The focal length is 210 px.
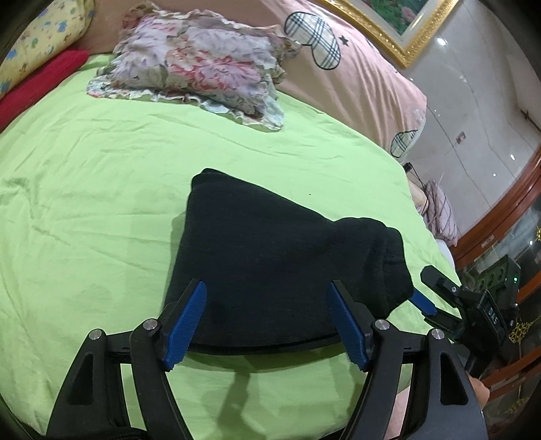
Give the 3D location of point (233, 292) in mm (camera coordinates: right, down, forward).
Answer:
(-24, 49, 149)

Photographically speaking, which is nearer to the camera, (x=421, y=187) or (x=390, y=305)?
(x=390, y=305)

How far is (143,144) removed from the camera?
25.6 cm

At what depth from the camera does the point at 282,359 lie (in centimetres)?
18.3

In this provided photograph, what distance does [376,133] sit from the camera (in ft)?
2.127

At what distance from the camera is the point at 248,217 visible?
0.596 feet

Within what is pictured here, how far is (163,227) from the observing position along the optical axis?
0.208 m

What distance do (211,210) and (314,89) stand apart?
0.539 m

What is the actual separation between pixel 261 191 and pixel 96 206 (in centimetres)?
18.7

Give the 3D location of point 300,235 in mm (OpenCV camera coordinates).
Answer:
(30, 8, 182)

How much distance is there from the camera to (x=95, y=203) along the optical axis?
177mm

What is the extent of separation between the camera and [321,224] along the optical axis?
0.651ft

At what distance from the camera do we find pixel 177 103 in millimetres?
341

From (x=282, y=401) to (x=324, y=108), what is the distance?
69.4 centimetres

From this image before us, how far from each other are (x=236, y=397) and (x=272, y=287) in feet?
0.382

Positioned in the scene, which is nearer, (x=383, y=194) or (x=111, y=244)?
(x=111, y=244)

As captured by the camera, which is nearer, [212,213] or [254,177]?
[212,213]

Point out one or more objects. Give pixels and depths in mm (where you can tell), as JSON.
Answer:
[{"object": "black pants", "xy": [270, 264], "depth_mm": 164}, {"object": "floral pillow", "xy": [200, 64], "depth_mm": 316}, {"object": "green bed sheet", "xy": [84, 220]}]
